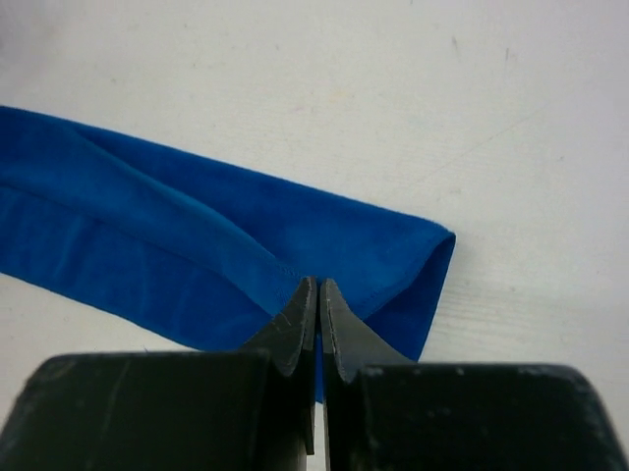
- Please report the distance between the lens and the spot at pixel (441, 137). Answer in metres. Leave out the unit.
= 0.287
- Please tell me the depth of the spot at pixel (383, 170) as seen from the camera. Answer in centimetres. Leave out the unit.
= 28.8
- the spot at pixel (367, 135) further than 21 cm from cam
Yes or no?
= yes
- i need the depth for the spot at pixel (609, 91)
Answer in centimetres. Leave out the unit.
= 27.2
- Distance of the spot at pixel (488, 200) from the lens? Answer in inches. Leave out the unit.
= 10.4
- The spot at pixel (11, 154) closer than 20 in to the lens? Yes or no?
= yes
